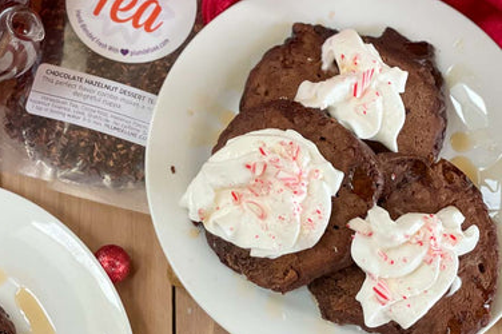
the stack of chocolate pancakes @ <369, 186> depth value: 21.8 inches
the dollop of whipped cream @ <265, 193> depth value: 21.6 inches
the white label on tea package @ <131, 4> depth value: 24.9 inches
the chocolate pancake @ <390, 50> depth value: 23.2 inches
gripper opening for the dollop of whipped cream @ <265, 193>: 2.8 inches
